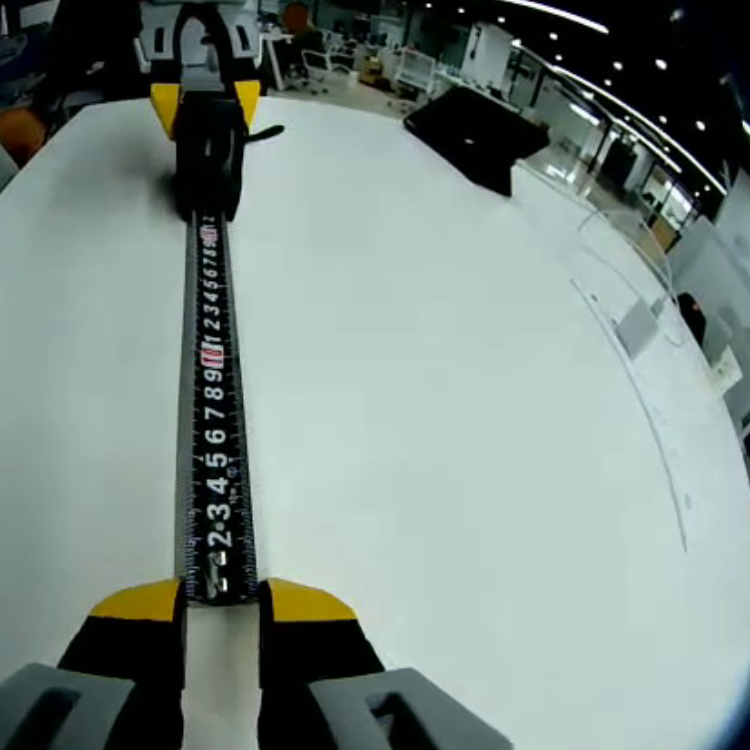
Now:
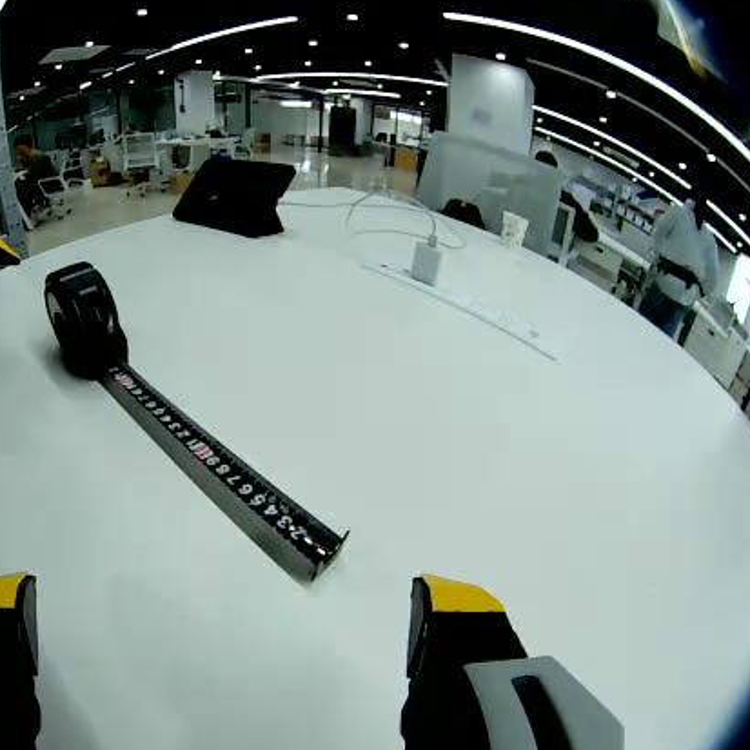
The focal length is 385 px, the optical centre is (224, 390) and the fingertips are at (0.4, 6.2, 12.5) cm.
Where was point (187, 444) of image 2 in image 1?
[205, 337]
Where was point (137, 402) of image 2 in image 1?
[198, 263]
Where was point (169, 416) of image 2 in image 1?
[217, 297]
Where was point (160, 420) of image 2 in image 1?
[203, 294]
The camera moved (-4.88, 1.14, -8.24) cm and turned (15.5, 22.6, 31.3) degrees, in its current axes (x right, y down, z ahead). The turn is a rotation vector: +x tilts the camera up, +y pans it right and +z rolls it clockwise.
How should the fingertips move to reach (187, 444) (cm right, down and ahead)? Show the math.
Same point in image 1: (205, 337)
Lens distortion: small
With the camera's turn undone = (205, 337) rotated by (-15.5, -22.6, -31.3) degrees = (49, 502)
Disparity in x = 49 - 187 = -138 px
Pixels from centre = 49 - 224 = -175 px
Depth = (focal length * move right - pixels from centre * move ahead) / disparity = (385 * (-4.88) - (-175) * (-8.24)) / (-138) = (-1878.8 - 1442) / (-138) = -3320.8 / (-138) = 24.1 cm
Right of the camera = (x - centre x) * depth / focal length = (187 - 224) * 24.1 / 385 = -2.3 cm
Down from the camera = (y - centre y) * depth / focal length = (444 - 390) * 24.1 / 385 = 3.4 cm
From the fingertips = (right, down, depth) - fingertips = (-2.3, 3.4, 24.1) - (0.4, 6.2, 12.5) = (-2.7, -2.8, 11.6) cm
Would the fingertips close on that exact spot? no
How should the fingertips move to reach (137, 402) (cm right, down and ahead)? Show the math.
Same point in image 1: (198, 263)
Lens distortion: small
With the camera's turn undone = (198, 263) rotated by (-15.5, -22.6, -31.3) degrees = (2, 436)
Disparity in x = 2 - 137 = -135 px
Pixels from centre = 2 - 224 = -222 px
Depth = (focal length * move right - pixels from centre * move ahead) / disparity = (385 * (-4.88) - (-222) * (-8.24)) / (-135) = (-1878.8 - 1829.28) / (-135) = -3708.08 / (-135) = 27.5 cm
Right of the camera = (x - centre x) * depth / focal length = (137 - 224) * 27.5 / 385 = -6.2 cm
Down from the camera = (y - centre y) * depth / focal length = (402 - 390) * 27.5 / 385 = 0.9 cm
From the fingertips = (right, down, depth) - fingertips = (-6.2, 0.9, 27.5) - (0.4, 6.2, 12.5) = (-6.6, -5.3, 15.0) cm
Would the fingertips close on that exact spot? no
